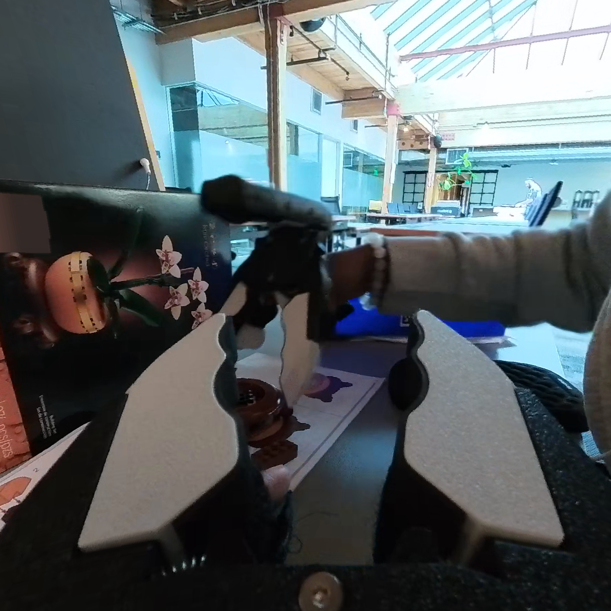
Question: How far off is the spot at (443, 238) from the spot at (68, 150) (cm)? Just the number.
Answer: 39

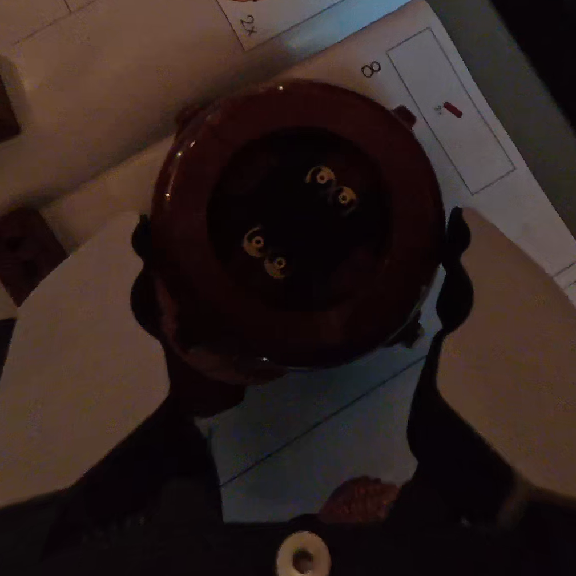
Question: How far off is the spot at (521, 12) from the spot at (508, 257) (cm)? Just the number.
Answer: 9

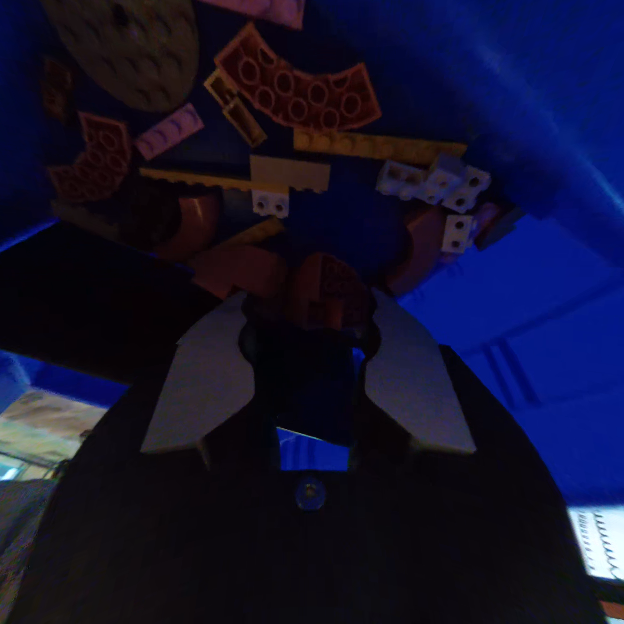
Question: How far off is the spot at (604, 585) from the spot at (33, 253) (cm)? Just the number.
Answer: 147

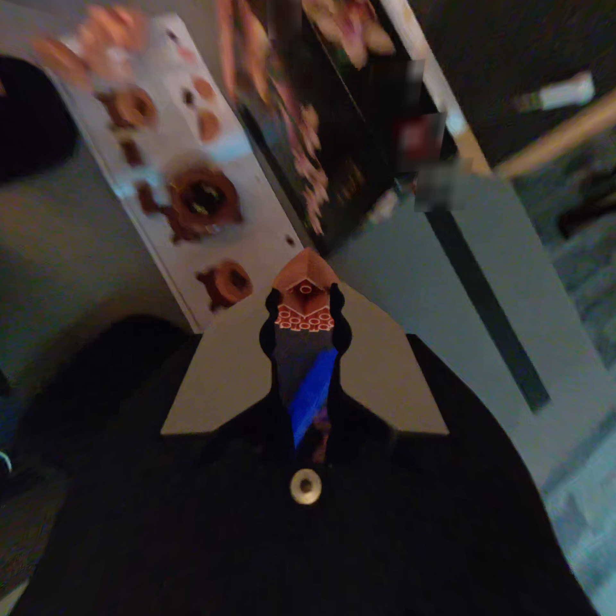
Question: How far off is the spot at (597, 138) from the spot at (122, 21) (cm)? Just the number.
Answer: 237

